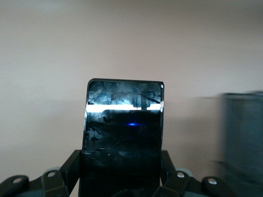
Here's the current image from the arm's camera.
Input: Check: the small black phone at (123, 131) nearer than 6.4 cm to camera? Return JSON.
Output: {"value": false}
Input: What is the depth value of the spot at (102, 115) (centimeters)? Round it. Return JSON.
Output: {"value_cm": 15}
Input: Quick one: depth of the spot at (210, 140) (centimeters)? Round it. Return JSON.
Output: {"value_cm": 31}
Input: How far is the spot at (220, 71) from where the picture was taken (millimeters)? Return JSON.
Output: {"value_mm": 320}
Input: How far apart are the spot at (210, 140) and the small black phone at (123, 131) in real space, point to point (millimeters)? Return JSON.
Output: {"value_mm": 239}
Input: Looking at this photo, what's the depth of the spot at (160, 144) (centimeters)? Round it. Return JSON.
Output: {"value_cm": 15}
